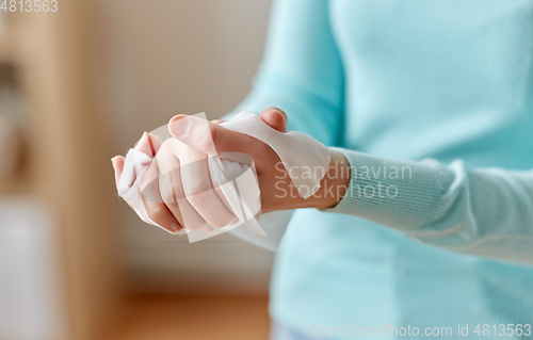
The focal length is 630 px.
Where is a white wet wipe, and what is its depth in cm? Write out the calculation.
Pixel: (241, 178)
Edge pixels: (119, 191), (328, 165)
Span in the image = sqrt((328 - 119)^2 + (191 - 165)^2) = 211 px
Physical span ≈ 18.0 cm
Depth = focal length * physical span / span in the image = 630 * 18.0 / 211 = 53.7 cm
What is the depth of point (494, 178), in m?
0.648
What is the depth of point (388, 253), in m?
0.748
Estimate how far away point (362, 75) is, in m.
0.782
